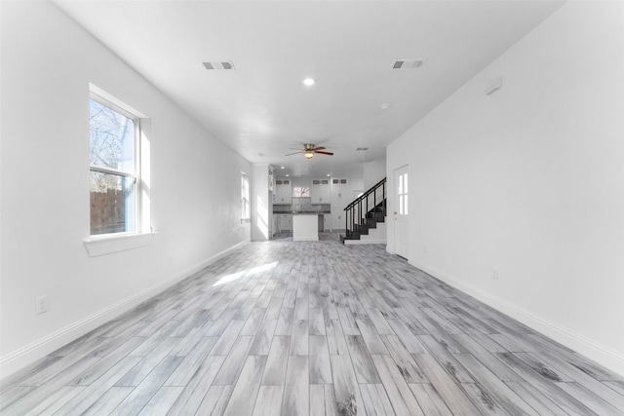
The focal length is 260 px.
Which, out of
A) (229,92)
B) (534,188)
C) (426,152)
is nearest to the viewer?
(534,188)

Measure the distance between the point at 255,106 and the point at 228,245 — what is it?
3824mm

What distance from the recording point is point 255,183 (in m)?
9.13

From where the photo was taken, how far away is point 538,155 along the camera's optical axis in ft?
7.59

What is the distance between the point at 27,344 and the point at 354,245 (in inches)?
276

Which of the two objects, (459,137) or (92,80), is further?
(459,137)

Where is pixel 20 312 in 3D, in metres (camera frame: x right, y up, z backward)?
(-2.01, -0.72, -1.77)

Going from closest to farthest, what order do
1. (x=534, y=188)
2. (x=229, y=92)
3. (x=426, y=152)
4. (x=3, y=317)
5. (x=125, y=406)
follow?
(x=125, y=406) → (x=3, y=317) → (x=534, y=188) → (x=229, y=92) → (x=426, y=152)

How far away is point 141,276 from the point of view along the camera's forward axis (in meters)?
3.11

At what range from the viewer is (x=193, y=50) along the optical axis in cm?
258

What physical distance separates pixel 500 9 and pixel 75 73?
11.9ft

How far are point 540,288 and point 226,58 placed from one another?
12.4ft

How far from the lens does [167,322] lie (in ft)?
8.21

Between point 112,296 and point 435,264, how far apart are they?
4.33 metres

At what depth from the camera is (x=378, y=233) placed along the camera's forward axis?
27.7 ft

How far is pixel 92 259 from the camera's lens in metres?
2.40

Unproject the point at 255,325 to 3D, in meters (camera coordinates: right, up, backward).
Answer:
(-0.53, -1.12, -2.43)

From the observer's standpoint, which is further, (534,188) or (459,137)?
(459,137)

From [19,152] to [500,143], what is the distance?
4.20 m

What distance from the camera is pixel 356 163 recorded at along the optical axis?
9.25m

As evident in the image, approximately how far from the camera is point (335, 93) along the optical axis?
11.6ft

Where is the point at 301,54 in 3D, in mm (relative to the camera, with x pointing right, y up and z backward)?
(-106, 1598, -2656)

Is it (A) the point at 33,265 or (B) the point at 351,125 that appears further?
(B) the point at 351,125
